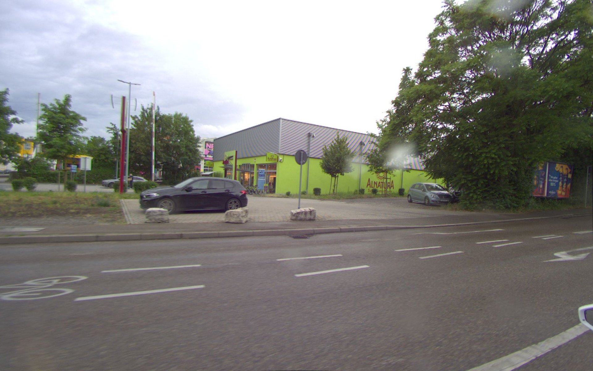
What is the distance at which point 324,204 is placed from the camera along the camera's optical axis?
1733cm

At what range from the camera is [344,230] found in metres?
9.98

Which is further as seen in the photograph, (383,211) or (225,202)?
(383,211)

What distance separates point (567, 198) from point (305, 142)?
75.8 feet

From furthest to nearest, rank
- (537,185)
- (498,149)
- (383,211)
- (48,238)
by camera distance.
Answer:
(537,185) → (498,149) → (383,211) → (48,238)

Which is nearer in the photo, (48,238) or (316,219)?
(48,238)

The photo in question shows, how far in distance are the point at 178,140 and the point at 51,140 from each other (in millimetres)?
32029

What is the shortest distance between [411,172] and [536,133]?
2427 centimetres

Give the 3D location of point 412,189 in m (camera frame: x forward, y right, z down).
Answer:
(23.74, 8.90, 0.11)

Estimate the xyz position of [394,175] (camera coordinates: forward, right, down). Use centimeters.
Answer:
(4017, 1270, -154)

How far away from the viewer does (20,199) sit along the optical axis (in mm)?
12061

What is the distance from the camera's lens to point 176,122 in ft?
166

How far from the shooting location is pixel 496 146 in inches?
680

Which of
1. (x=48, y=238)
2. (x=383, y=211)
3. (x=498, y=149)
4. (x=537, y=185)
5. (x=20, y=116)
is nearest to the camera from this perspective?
(x=48, y=238)

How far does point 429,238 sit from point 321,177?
82.5 ft

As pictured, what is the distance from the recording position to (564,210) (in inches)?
758

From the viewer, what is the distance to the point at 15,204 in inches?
440

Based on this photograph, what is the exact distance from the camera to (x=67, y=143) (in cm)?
1961

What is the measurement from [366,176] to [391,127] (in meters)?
16.8

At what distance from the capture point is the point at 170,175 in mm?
52764

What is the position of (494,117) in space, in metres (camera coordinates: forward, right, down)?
(17.64, 11.32, -3.94)

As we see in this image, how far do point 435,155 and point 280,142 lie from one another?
1581 centimetres

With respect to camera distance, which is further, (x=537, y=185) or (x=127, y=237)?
(x=537, y=185)
